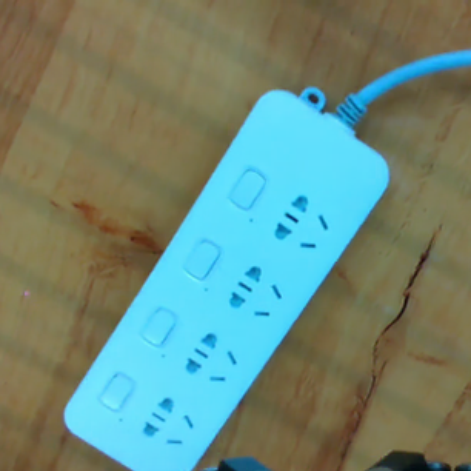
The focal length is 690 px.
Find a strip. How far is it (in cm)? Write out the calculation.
Location: (230, 285)
Endpoints: (121, 463), (338, 119)
Apparent size = sqrt((338 - 121)^2 + (463 - 119)^2) = 407 px
Real size: about 21.1 cm
Distance from the camera = focal length * real size / apparent size = 690 * 21.1 / 407 = 35.8 cm
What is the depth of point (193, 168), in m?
0.369
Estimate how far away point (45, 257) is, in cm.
38.0
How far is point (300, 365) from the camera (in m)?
0.390
